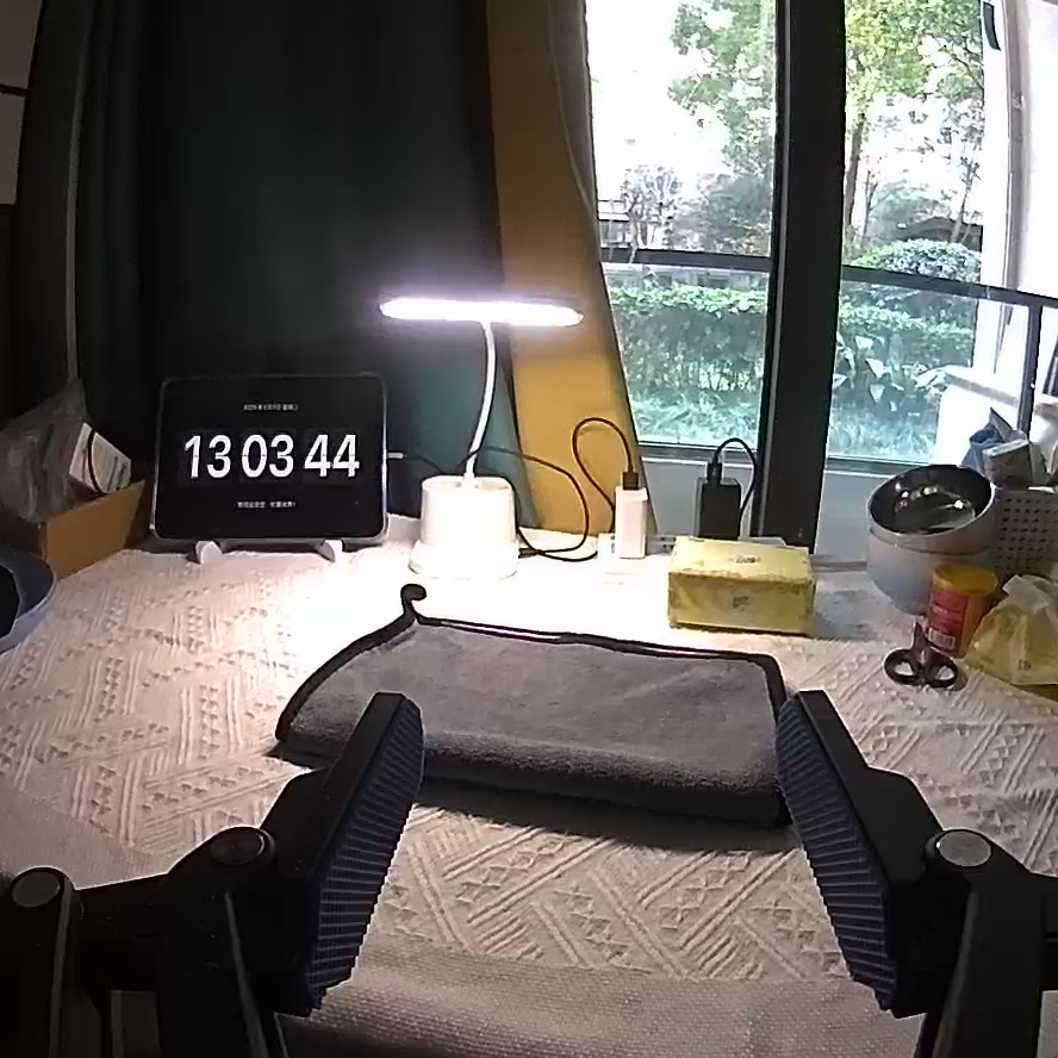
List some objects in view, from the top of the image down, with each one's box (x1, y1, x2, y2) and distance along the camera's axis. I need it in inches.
white desk lamp: [381, 295, 581, 579], 27.9 in
black tablet clock: [153, 374, 386, 543], 27.5 in
metal bowl: [869, 465, 994, 539], 25.4 in
yellow tissue pack: [667, 536, 815, 635], 22.9 in
gray folded towel: [278, 587, 788, 827], 17.1 in
black scissors: [883, 621, 960, 690], 20.5 in

